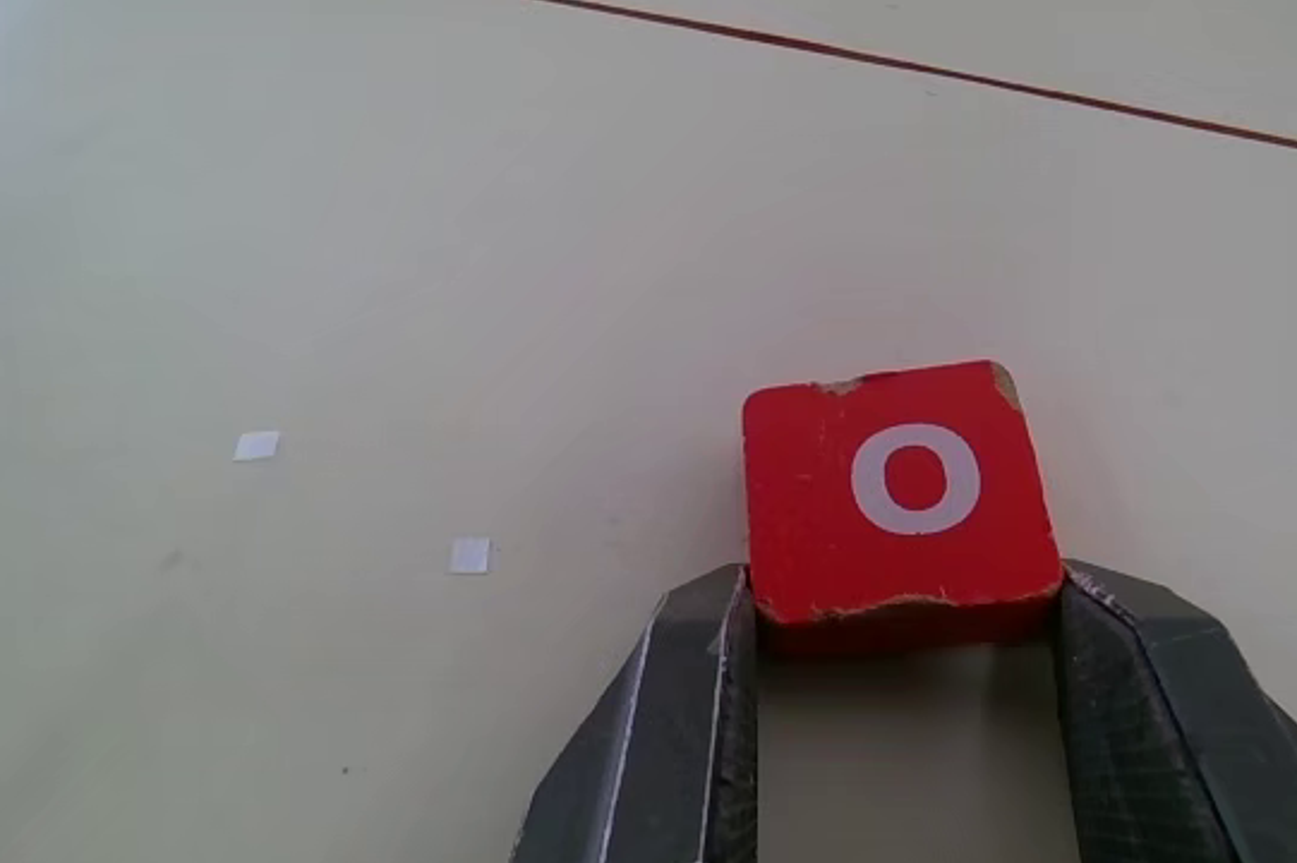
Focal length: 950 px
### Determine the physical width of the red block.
0.030 m.

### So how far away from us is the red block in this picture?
0.097 m.

